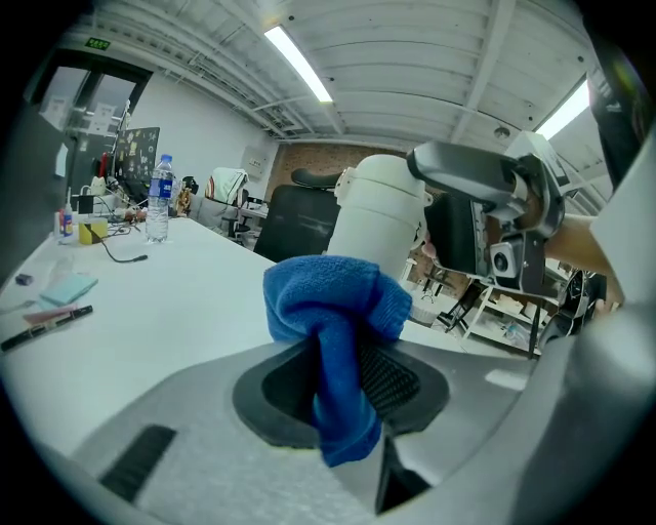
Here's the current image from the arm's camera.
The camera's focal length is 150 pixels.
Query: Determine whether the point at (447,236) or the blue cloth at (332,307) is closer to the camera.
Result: the blue cloth at (332,307)
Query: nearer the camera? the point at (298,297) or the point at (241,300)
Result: the point at (298,297)
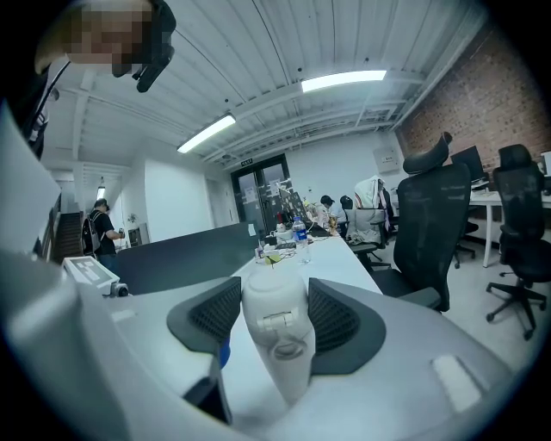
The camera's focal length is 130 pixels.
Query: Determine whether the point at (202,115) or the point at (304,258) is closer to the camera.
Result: the point at (304,258)
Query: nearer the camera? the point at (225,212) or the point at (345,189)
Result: the point at (345,189)
